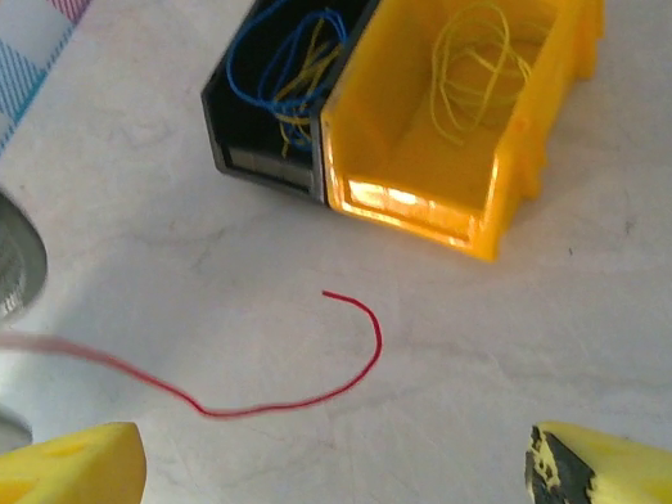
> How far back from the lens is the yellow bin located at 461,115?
About 35.3 centimeters.
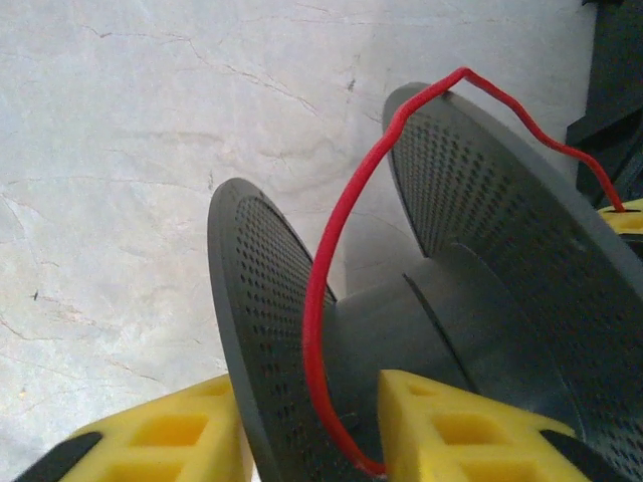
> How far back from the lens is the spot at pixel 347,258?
About 25.7 centimeters.
